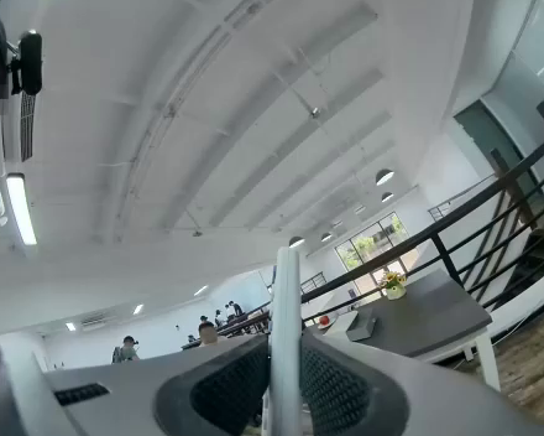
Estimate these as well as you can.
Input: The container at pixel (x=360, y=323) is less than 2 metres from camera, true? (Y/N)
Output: Y
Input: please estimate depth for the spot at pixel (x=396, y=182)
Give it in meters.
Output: Measured from the camera, the spot at pixel (x=396, y=182) is 6.75 metres away.
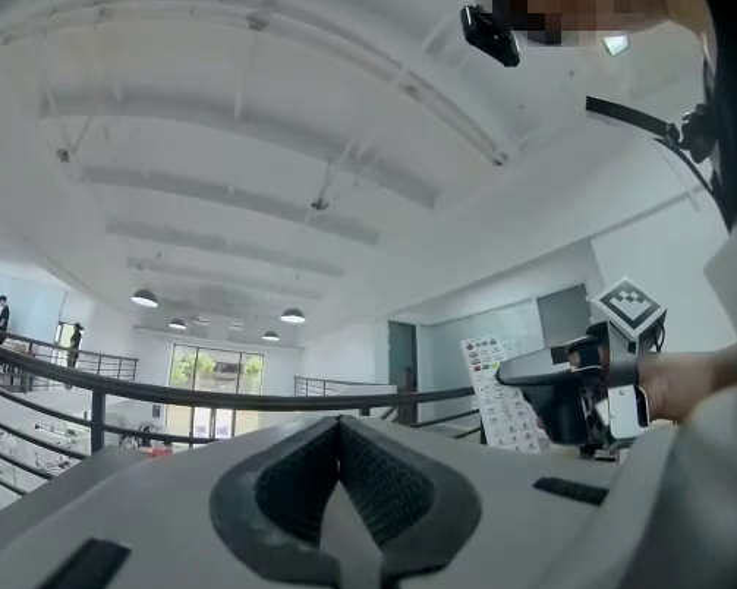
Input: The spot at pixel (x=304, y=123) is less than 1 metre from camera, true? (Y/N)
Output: N
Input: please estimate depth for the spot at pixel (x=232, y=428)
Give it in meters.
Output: Measured from the camera, the spot at pixel (x=232, y=428) is 6.65 metres away.
